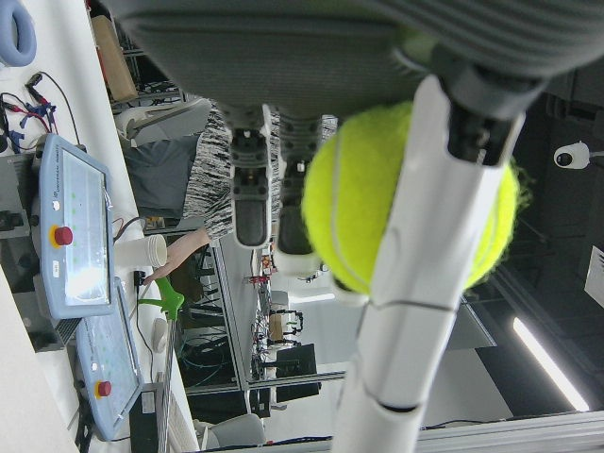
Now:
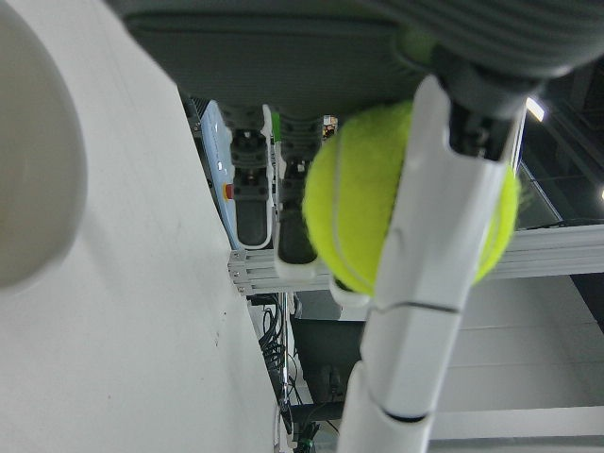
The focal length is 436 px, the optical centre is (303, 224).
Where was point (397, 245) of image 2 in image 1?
moved
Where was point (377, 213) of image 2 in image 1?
moved
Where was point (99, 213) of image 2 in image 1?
out of view
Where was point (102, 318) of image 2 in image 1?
out of view
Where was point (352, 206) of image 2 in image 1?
moved
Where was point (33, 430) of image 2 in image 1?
out of view
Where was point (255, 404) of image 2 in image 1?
out of view
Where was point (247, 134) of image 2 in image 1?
on the gripper
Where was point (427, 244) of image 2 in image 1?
moved
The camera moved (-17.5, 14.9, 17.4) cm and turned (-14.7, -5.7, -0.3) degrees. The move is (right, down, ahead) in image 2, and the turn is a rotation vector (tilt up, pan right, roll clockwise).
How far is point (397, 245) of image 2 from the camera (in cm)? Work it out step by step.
Match in image 1: it moved, so can't triangulate
Depth ≈ 8.4 cm
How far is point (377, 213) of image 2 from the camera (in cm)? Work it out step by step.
Match in image 1: it moved, so can't triangulate
Depth ≈ 10.0 cm
